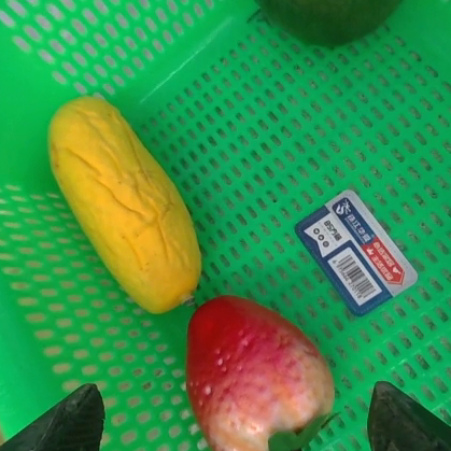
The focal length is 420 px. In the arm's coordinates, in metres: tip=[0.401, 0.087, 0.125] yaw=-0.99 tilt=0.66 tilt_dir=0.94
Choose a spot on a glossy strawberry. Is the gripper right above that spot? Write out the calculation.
Glossy strawberry: pixel (255, 381)
Going straight down, the gripper lands at: (283, 371)
Offset right in the image ≈ -0.010 m
Offset up in the image ≈ -0.004 m
Image right, in the arm's axes = (cos(yaw), sin(yaw)) = (cos(-0.99), sin(-0.99)) = (0.549, -0.836)
Image up, in the arm's axes = (-sin(yaw), cos(yaw)) = (0.836, 0.549)
Move = offset right × image right + offset up × image up = -0.010 × (0.549, -0.836) + (-0.004) × (0.836, 0.549) = (-0.009, 0.006) m
Goal = tip + move = (0.401, 0.087) + (-0.009, 0.006) = (0.392, 0.093) m
Distance to move = √((-0.009)² + 0.006²) = 0.011 m
Lined up (within 0.02 m)? 0.011 < 0.02, so yes
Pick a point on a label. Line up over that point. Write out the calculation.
Label: pixel (353, 252)
Going straight down, the gripper lands at: (283, 371)
Offset right in the image ≈ 0.029 m
Offset up in the image ≈ 0.052 m
Image right, in the arm's axes = (cos(yaw), sin(yaw)) = (cos(-0.99), sin(-0.99)) = (0.549, -0.836)
Image up, in the arm's axes = (-sin(yaw), cos(yaw)) = (0.836, 0.549)
Move = offset right × image right + offset up × image up = 0.029 × (0.549, -0.836) + 0.052 × (0.836, 0.549) = (0.059, 0.004) m
Goal = tip + move = (0.401, 0.087) + (0.059, 0.004) = (0.460, 0.091) m
Distance to move = √(0.059² + 0.004²) = 0.059 m
Lined up already (within 0.02 m)? 0.059 ≥ 0.02, so no
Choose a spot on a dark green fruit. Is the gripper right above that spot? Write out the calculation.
Dark green fruit: pixel (328, 10)
Going straight down, the gripper lands at: (283, 371)
Offset right in the image ≈ 0.024 m
Offset up in the image ≈ 0.155 m
Image right, in the arm's axes = (cos(yaw), sin(yaw)) = (cos(-0.99), sin(-0.99)) = (0.549, -0.836)
Image up, in the arm's axes = (-sin(yaw), cos(yaw)) = (0.836, 0.549)
Move = offset right × image right + offset up × image up = 0.024 × (0.549, -0.836) + 0.155 × (0.836, 0.549) = (0.143, 0.065) m
Goal = tip + move = (0.401, 0.087) + (0.143, 0.065) = (0.544, 0.152) m
Distance to move = √(0.143² + 0.065²) = 0.157 m
Lined up (within 0.02 m)? 0.157 ≥ 0.02, so no
